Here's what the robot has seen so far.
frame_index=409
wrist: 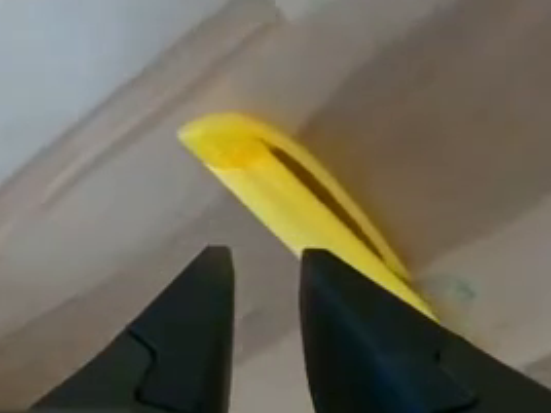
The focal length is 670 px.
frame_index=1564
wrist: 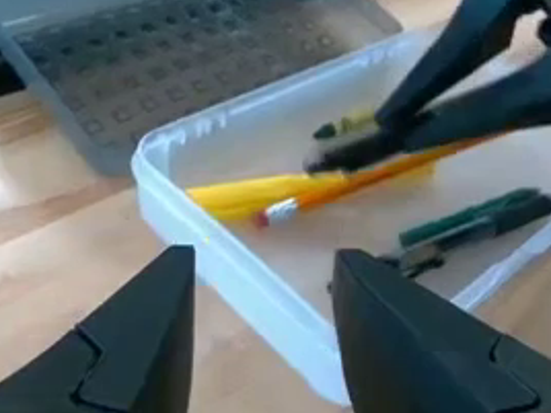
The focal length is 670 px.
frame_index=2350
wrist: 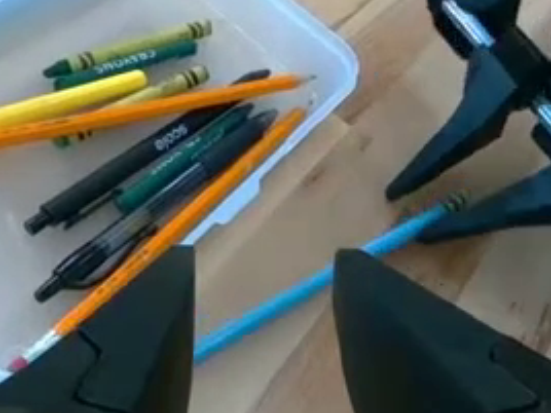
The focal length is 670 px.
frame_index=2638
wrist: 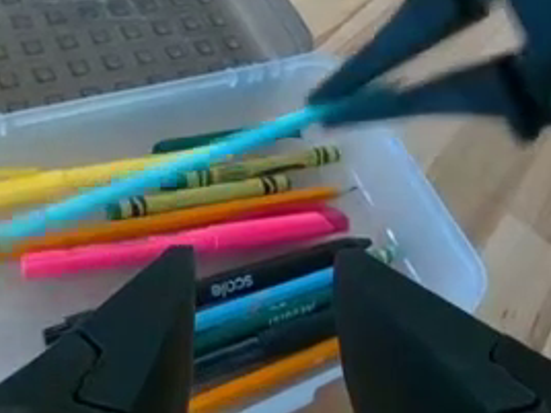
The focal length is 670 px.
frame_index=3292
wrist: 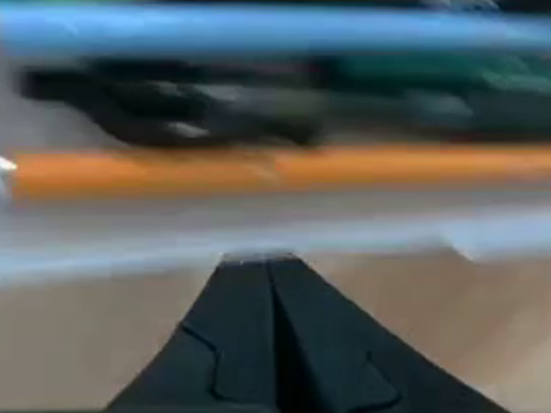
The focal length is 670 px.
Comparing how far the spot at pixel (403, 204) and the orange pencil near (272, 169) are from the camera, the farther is the spot at pixel (403, 204).
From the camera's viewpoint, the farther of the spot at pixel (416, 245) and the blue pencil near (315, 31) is the spot at pixel (416, 245).
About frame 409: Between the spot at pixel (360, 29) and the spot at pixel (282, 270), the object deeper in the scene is the spot at pixel (282, 270).
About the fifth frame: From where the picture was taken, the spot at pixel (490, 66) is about 0.131 metres away.
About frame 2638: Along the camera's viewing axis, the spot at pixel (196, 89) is 0.305 metres out.
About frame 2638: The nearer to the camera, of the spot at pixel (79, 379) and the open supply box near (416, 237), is the spot at pixel (79, 379).
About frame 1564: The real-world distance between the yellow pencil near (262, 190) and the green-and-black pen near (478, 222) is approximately 0.099 metres.
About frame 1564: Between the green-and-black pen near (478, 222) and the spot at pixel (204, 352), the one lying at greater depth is the green-and-black pen near (478, 222).
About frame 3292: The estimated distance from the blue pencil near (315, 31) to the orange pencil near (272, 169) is 0.024 metres.
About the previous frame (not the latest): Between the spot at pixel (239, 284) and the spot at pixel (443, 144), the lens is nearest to the spot at pixel (239, 284).
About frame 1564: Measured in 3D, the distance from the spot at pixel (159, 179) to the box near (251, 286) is 0.057 metres.
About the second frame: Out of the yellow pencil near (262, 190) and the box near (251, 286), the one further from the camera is the yellow pencil.
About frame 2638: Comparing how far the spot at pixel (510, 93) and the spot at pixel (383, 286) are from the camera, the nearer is the spot at pixel (383, 286).
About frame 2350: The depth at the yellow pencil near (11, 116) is 0.267 metres.
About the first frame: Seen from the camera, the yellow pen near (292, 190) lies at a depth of 0.133 metres.
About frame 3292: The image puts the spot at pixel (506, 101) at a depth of 0.134 metres.
